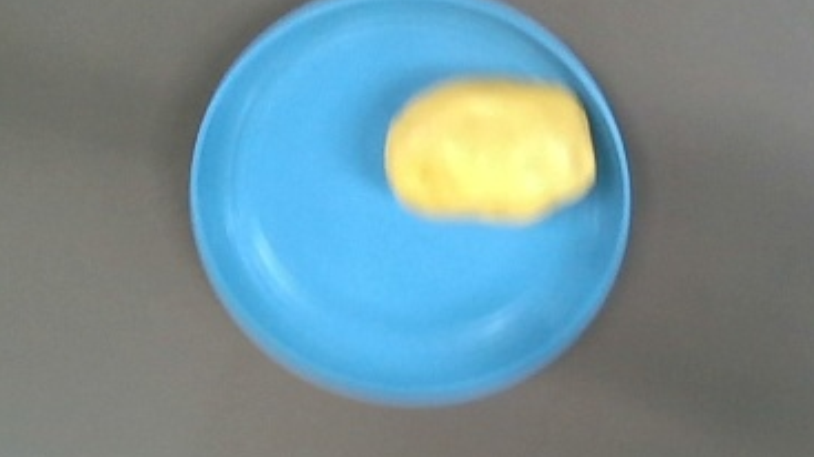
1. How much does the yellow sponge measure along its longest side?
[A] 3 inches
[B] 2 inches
A
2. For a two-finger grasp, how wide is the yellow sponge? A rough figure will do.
2 inches.
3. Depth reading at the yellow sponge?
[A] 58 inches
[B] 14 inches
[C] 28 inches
B
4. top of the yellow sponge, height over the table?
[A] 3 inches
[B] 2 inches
B
